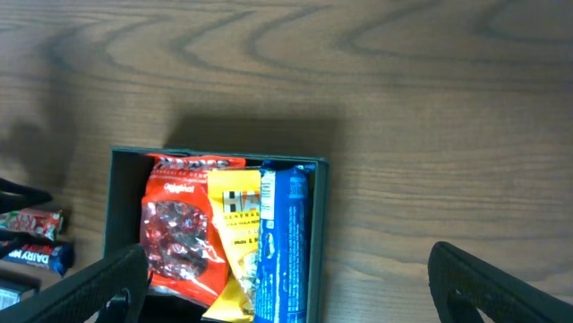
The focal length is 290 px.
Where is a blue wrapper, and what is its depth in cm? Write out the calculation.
Position in the image: (283, 243)
Opposite edges: (258, 243), (307, 245)
Apparent size = √((307 - 258)² + (245 - 243)²) = 49 px
True size ≈ 4.0 cm
Distance = focal length · true size / apparent size = 290 · 4.0 / 49 = 23.7 cm
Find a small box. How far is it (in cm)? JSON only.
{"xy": [132, 164], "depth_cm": 29.0}
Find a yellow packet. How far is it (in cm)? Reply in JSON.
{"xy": [234, 185], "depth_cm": 27.7}
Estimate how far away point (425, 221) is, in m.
0.284
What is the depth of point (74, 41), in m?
0.380
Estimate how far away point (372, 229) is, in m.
0.294
